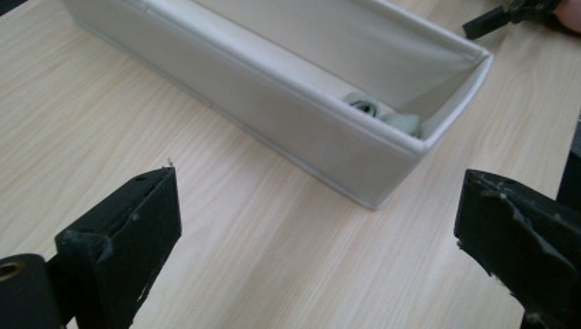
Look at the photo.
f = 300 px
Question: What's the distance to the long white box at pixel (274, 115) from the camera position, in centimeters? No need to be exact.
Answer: 23 centimeters.

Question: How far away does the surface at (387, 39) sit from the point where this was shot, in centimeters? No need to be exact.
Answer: 24 centimeters.

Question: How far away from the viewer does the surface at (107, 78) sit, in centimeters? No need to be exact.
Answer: 31 centimeters.

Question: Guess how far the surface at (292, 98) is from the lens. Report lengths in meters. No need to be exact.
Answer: 0.20 meters.

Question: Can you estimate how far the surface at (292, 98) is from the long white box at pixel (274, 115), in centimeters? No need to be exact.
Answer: 4 centimeters.

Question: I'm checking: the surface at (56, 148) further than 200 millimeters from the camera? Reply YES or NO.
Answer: YES.

